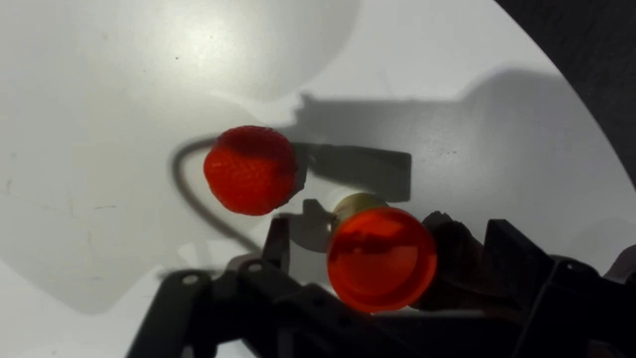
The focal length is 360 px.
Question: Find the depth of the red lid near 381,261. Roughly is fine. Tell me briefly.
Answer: About 17 cm from the camera.

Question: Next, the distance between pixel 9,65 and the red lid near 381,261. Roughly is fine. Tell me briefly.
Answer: It's about 21 cm.

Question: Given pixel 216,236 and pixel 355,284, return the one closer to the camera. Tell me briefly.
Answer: I'd say pixel 355,284.

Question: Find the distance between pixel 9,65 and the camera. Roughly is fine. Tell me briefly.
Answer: Maybe 19 cm.

